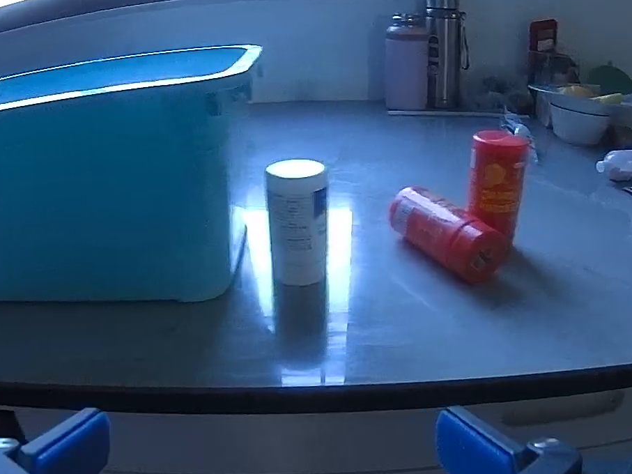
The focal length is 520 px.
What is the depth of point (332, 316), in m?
0.392
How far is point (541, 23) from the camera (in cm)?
89.2
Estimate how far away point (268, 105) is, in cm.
104.4
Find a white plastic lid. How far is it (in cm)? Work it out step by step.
Position in the image: (295, 175)
Opposite edges: (266, 177), (327, 177)
Span in the image = 327 - 266 = 61 px
True span ≈ 4.6 cm
Depth = focal length * true span / span in the image = 520 * 4.6 / 61 = 39.2 cm
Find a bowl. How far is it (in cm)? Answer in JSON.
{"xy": [581, 128], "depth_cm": 74.9}
